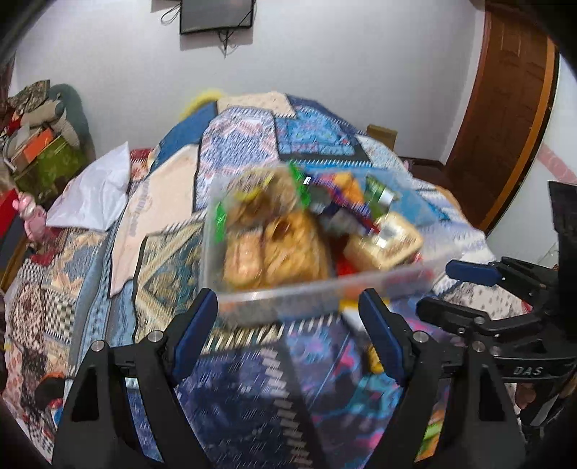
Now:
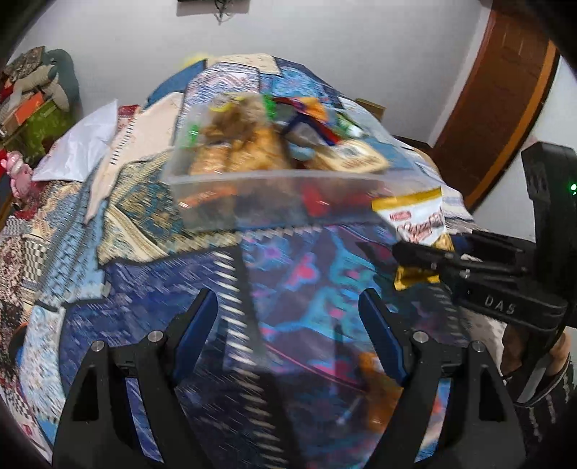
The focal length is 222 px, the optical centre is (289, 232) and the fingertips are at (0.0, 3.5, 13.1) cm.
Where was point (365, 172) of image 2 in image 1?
[402, 260]
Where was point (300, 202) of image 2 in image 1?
[339, 297]
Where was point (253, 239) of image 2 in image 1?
[295, 332]
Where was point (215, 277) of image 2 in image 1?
[263, 374]
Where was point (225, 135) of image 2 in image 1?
[255, 219]
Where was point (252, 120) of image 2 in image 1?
[283, 204]
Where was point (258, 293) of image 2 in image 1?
[305, 387]
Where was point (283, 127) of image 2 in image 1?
[317, 211]
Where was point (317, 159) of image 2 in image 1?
[354, 248]
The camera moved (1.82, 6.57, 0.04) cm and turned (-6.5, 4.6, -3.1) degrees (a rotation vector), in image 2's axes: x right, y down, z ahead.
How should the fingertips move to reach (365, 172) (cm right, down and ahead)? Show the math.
In image 1: (402, 260)
Lens distortion: too large to triangulate
Depth ≈ 20.3 cm
Right of the camera ≈ 7.5 cm
Down from the camera ≈ -5.9 cm
From the fingertips = (right, down, depth) - fingertips = (7.5, -5.9, 20.3) - (0.0, 3.5, 13.1) = (7.5, -9.4, 7.2) cm
If I closed now, would that point be between the fingertips? no
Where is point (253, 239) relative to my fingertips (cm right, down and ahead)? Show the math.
In image 1: (295, 332)
Lens distortion: too large to triangulate
Depth ≈ 20.5 cm
Right of the camera = (x - centre x) × depth / focal length = (253 - 289) × 20.5 / 222 = -3.3 cm
Down from the camera = (y - centre y) × depth / focal length = (239 - 232) × 20.5 / 222 = 0.6 cm
From the fingertips = (right, down, depth) - fingertips = (-3.3, 0.6, 20.5) - (0.0, 3.5, 13.1) = (-3.3, -2.9, 7.4) cm
If I closed now, would that point be between the fingertips? no
